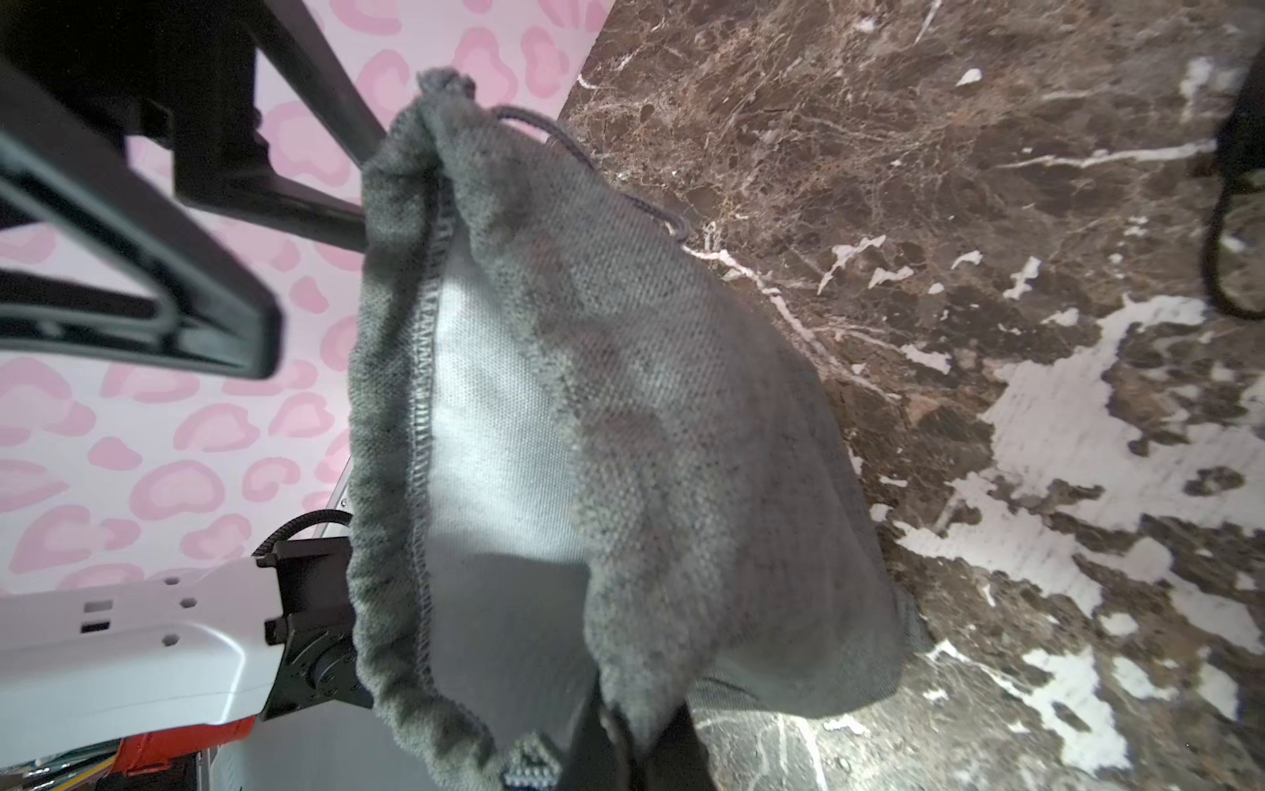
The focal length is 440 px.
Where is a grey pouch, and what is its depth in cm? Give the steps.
Position in the image: (682, 490)
Opposite edges: (508, 126), (661, 731)
Span in pixels = sqrt((661 - 508)^2 + (731 - 126)^2) = 624 px
Real span: about 10.2 cm
Depth = focal length * real span / span in pixels = 440 * 10.2 / 624 = 7.2 cm
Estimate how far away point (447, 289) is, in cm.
11.0
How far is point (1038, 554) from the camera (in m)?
0.18
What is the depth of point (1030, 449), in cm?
19.3
